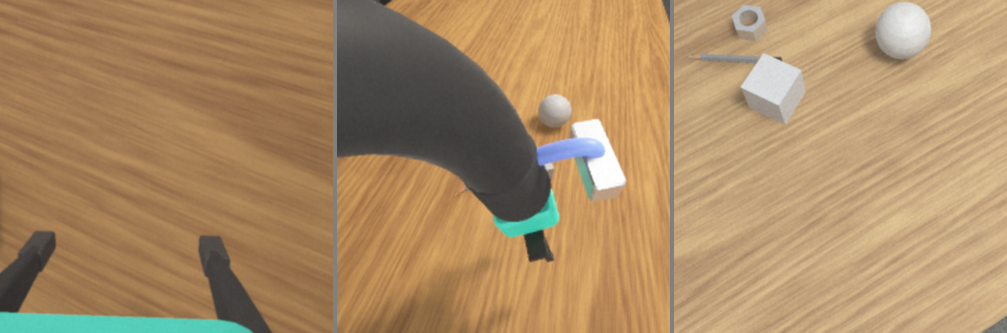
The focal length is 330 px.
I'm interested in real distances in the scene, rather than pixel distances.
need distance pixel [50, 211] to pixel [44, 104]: 85 millimetres.
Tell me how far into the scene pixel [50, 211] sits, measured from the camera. 240 millimetres.
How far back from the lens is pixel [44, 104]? 254 millimetres.
